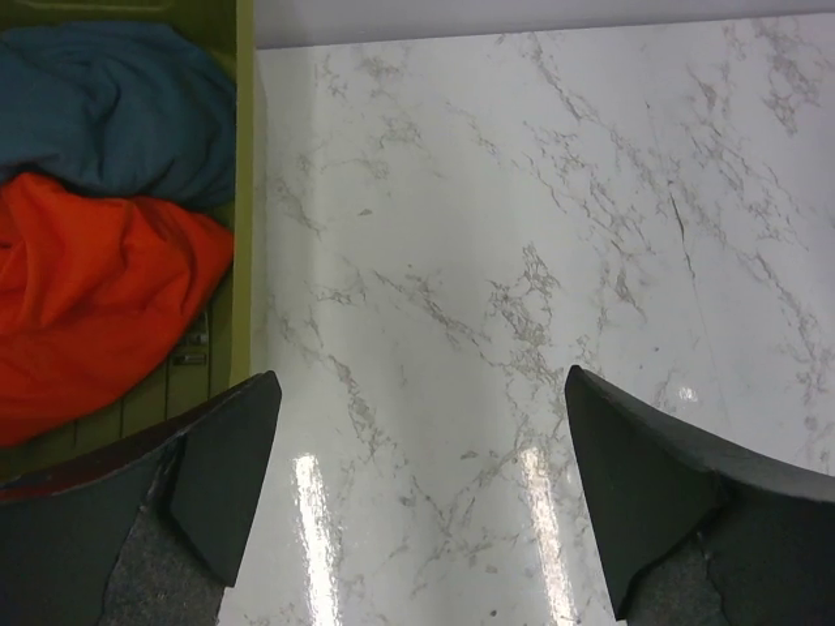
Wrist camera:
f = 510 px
Determine the left-right offset of the cloth at [118, 107] from the fingertips. In cm, please. A rough figure will do. -> 21 left
The cloth at [118, 107]: still ahead of the fingertips after they advance 10 centimeters in the direction they face? Write 1 for yes and 0 for no. -> 1
I need the distance between the fingertips and the bright orange-red cotton t-shirt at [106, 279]. In cm, please. A rough figure will do. Leave out the unit. -> 28
